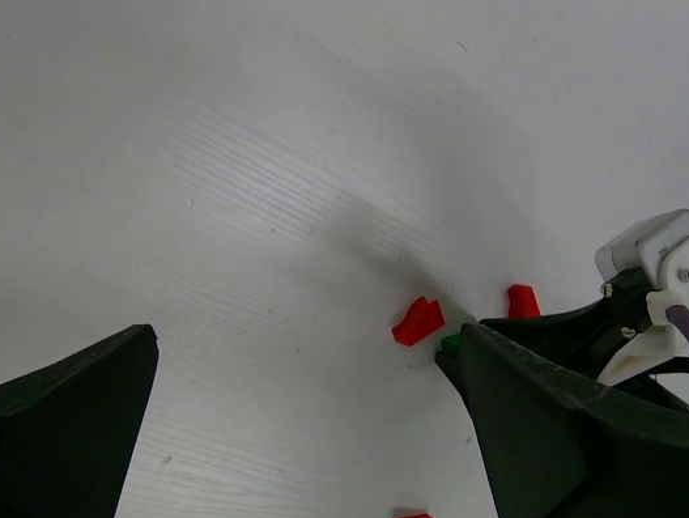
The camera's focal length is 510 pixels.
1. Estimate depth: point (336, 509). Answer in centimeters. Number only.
33.1
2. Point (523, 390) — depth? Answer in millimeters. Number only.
104
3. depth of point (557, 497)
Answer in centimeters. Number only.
8.9
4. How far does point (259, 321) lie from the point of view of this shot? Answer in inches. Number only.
11.5
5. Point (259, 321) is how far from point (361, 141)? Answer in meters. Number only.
0.124
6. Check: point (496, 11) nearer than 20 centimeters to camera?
No
